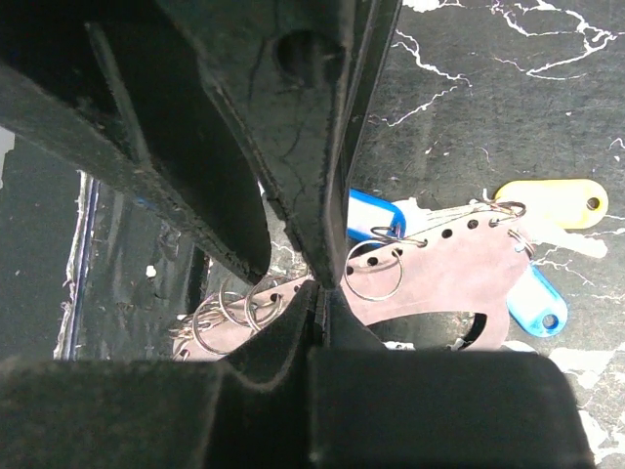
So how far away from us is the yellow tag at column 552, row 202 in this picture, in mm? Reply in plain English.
The camera is separated from the yellow tag at column 552, row 202 by 185mm.

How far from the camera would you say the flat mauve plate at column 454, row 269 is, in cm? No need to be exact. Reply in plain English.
The camera is separated from the flat mauve plate at column 454, row 269 by 18cm.

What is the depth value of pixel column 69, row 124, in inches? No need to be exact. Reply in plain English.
The z-distance from the camera to pixel column 69, row 124 is 3in.

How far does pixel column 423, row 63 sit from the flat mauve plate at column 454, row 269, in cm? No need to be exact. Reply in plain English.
The distance of the flat mauve plate at column 454, row 269 from pixel column 423, row 63 is about 10cm.

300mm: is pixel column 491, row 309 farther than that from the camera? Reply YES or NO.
NO

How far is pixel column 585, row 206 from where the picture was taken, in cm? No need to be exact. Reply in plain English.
The camera sees pixel column 585, row 206 at a depth of 18cm.

